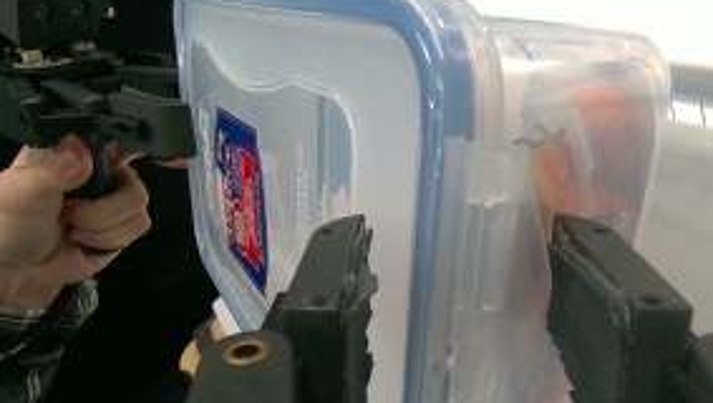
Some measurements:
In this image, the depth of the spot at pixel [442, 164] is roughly 0.084 meters.
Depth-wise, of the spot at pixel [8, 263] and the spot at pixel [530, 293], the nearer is the spot at pixel [530, 293].
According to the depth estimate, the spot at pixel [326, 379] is 0.073 meters from the camera.
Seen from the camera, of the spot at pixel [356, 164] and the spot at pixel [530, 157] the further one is the spot at pixel [356, 164].
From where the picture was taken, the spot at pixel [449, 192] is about 0.085 meters away.
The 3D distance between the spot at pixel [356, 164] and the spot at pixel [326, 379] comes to 0.056 meters.
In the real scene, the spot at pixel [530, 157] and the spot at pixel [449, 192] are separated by 0.018 meters, point to point.
